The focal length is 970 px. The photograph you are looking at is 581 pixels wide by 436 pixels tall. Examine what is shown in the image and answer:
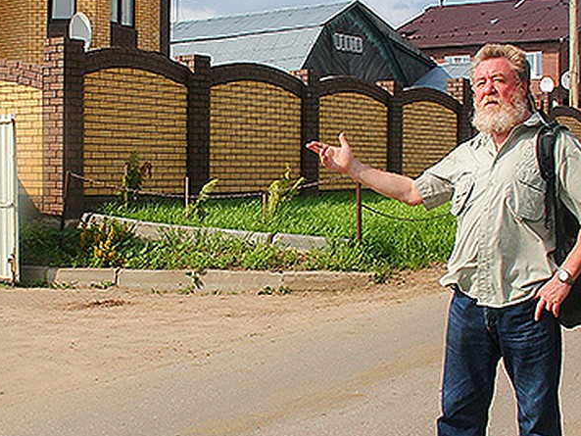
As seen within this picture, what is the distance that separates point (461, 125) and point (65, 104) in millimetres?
11854

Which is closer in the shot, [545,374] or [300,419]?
[545,374]

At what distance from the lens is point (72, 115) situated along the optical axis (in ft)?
42.6

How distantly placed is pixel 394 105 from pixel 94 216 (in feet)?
28.5

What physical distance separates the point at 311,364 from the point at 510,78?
12.8ft

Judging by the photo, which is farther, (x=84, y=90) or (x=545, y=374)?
(x=84, y=90)

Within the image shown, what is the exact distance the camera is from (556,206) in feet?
13.1

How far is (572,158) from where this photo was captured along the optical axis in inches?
156

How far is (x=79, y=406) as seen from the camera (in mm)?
6342

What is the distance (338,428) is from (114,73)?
9.03 m

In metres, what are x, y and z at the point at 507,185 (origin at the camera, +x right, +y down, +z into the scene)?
(0.87, -0.13, 4.00)

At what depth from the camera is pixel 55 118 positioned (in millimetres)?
12956

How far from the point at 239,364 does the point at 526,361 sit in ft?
12.6

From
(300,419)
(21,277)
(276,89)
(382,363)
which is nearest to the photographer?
(300,419)

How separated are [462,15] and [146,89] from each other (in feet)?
134

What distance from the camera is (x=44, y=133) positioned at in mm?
13106

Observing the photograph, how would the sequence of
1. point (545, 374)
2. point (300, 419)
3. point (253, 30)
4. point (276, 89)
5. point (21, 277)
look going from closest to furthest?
point (545, 374)
point (300, 419)
point (21, 277)
point (276, 89)
point (253, 30)

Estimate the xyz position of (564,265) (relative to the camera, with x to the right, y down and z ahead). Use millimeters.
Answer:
(1052, 179, 3860)

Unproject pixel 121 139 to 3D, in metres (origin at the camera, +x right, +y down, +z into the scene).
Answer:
(-2.44, -1.13, 13.89)

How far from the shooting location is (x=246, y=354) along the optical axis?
790cm

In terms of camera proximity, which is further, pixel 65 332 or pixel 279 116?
pixel 279 116

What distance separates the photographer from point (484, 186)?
4.09 meters

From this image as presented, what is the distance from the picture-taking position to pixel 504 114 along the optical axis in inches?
160
